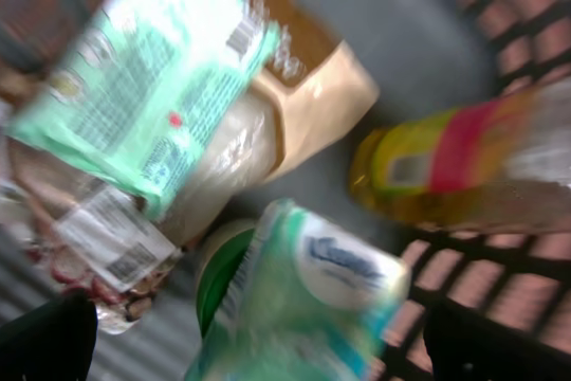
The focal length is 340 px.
Operator: Which way to the white barcode label seen at 106,231 from the tool tip, left or right?
a) right b) left
Robot: b) left
Operator: In the approach direction, what's the distance between the fingertips and the white barcode label seen at 106,231?
a) 49 mm b) 108 mm c) 73 mm
Robot: c) 73 mm
